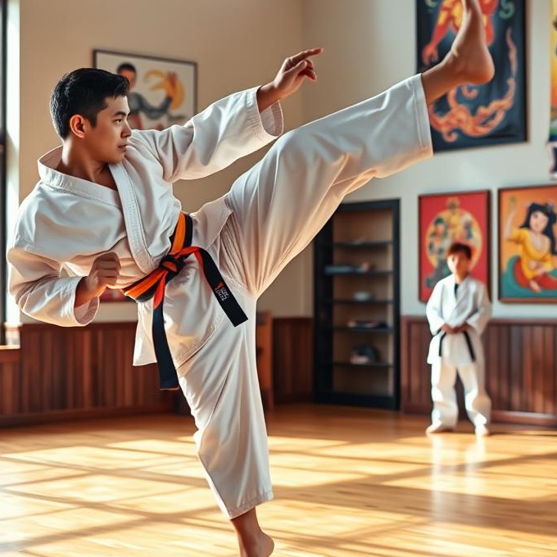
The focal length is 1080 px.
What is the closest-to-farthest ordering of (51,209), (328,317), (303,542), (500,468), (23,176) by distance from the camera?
(51,209) < (303,542) < (500,468) < (23,176) < (328,317)

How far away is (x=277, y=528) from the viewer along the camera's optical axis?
164 inches

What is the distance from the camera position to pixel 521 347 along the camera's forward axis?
7773 mm

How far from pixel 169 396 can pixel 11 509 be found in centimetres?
396

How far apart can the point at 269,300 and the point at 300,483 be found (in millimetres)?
4071

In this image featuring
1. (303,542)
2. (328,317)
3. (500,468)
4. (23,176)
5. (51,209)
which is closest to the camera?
(51,209)

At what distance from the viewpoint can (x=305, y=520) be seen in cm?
434

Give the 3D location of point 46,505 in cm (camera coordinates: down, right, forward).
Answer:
(99, -101, 468)

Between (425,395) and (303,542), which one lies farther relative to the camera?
(425,395)

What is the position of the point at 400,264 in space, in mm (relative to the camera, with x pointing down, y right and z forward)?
(-113, 970, 8591)

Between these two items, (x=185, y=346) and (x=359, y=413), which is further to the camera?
(x=359, y=413)

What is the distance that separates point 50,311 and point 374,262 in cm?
660

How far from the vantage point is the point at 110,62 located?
26.7ft

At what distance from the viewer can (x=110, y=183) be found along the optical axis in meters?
2.71

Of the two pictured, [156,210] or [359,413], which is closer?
[156,210]

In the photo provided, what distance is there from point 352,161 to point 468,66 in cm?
36

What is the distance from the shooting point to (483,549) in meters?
3.79

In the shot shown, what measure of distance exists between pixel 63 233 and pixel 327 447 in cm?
414

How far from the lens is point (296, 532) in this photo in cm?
411

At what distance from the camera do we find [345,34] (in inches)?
355

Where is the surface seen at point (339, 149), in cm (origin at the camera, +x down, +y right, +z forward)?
(-31, 15, 265)

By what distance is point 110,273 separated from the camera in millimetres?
2437

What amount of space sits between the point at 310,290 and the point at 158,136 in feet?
21.2
